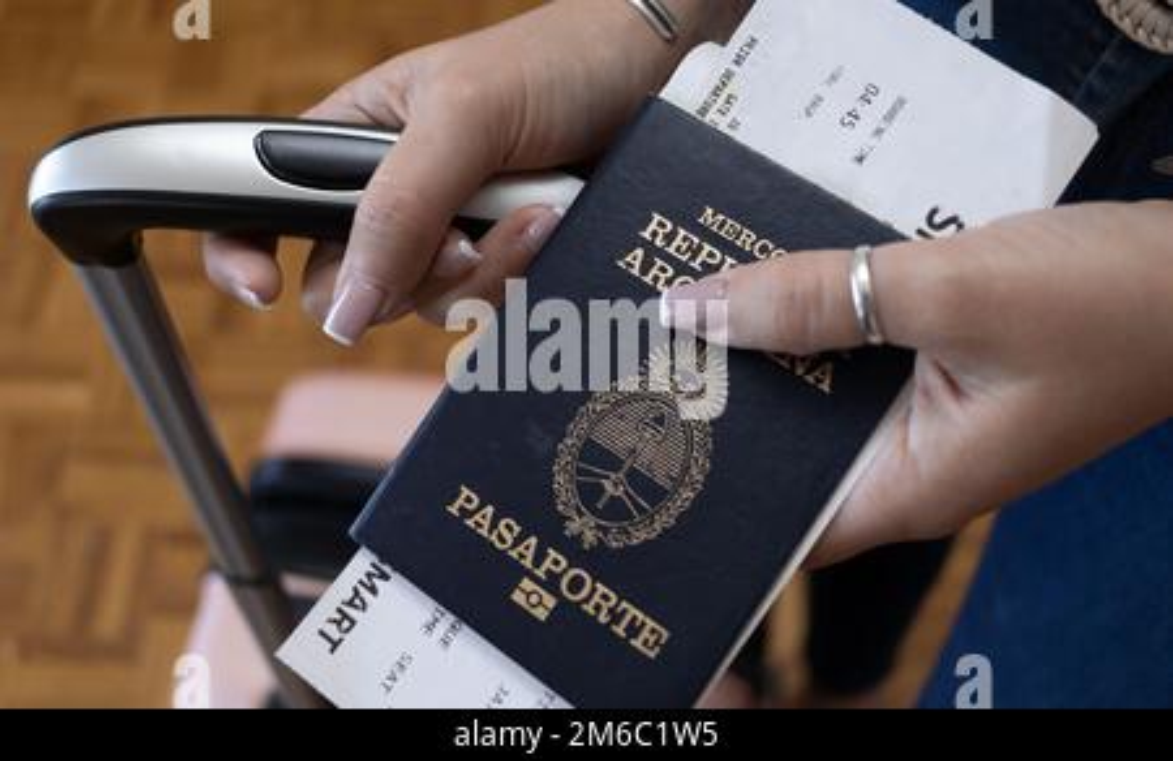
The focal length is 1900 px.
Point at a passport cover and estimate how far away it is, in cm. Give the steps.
Pixel: (679, 480)
Endpoints: (527, 668), (778, 168)
Apparent size = √((778 - 527)² + (668 - 168)²) = 559 px
Actual size ≈ 12.1 cm
Depth = focal length × actual size / apparent size = 1900 × 12.1 / 559 = 41.1 cm
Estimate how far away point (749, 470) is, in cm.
41.0
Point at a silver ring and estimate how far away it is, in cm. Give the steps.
Pixel: (866, 298)
Endpoints: (858, 248), (874, 345)
Apparent size = √((874 - 858)² + (345 - 248)²) = 98 px
Actual size ≈ 2.1 cm
Depth = focal length × actual size / apparent size = 1900 × 2.1 / 98 = 40.7 cm
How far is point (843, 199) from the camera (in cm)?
41.9
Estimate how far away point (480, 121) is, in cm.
45.6
